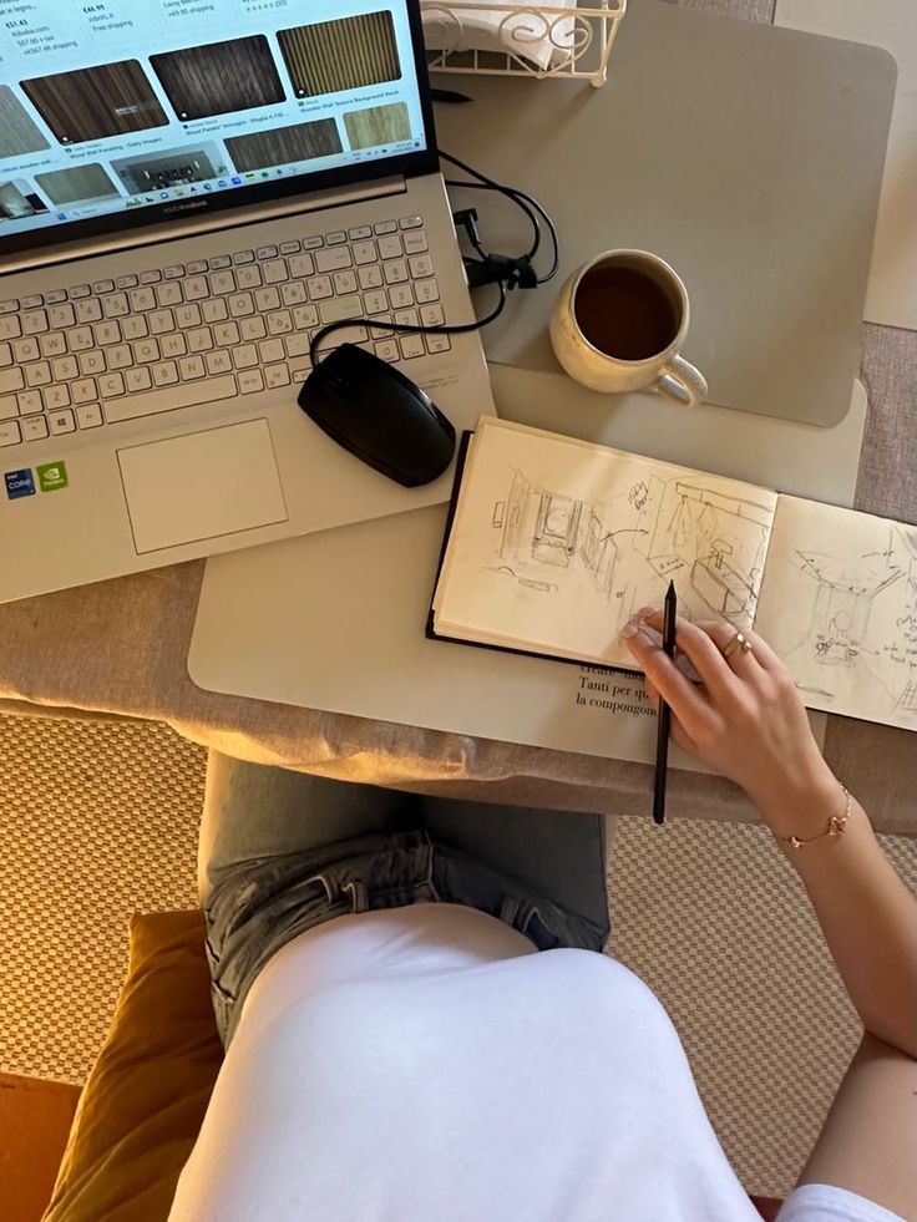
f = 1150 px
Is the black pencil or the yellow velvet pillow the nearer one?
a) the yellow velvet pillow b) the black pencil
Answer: b)
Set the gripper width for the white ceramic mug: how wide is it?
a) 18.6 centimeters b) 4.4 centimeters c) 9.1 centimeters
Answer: c)
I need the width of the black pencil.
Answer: 0.7 centimeters
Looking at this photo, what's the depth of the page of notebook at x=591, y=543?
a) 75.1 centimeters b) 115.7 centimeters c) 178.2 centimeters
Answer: a)
